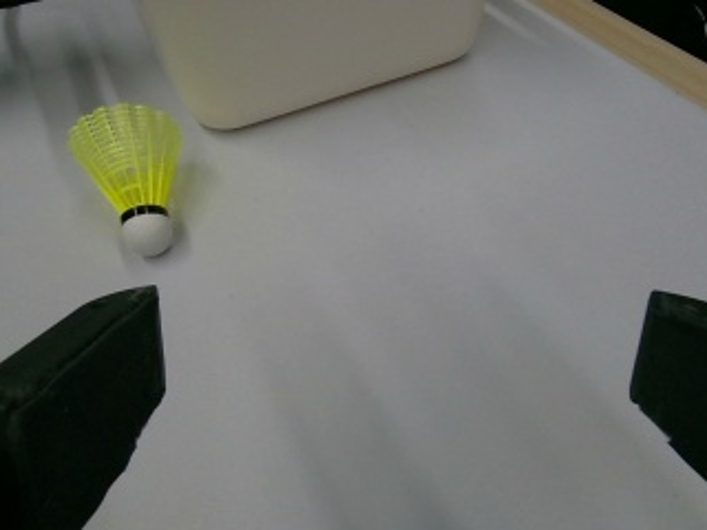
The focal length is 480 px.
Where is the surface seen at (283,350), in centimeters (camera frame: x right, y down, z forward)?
(-3.5, 4.3, 24.2)

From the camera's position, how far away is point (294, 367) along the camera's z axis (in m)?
0.236

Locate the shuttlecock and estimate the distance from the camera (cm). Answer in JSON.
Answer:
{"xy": [135, 166], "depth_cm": 27.0}

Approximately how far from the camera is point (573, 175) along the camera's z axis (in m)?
0.316

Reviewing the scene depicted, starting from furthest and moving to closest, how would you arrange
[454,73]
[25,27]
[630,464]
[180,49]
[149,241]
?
[25,27]
[454,73]
[180,49]
[149,241]
[630,464]

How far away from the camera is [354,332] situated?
0.247m

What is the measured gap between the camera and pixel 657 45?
0.452m

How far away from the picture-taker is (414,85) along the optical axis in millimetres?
379

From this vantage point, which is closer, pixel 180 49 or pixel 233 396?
pixel 233 396

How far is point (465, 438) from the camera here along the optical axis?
21.3 cm

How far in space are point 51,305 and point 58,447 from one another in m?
0.238

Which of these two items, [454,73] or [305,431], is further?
[454,73]

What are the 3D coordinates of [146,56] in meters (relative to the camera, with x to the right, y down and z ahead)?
(-0.177, -0.179, 0.407)

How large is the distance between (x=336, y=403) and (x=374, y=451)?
0.092 ft

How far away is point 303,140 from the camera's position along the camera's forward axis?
0.341 m

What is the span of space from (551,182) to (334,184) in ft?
0.461

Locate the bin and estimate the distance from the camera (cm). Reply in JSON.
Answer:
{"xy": [312, 43], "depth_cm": 31.3}

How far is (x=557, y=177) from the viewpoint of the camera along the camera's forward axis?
0.314m

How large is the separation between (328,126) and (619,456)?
267 millimetres
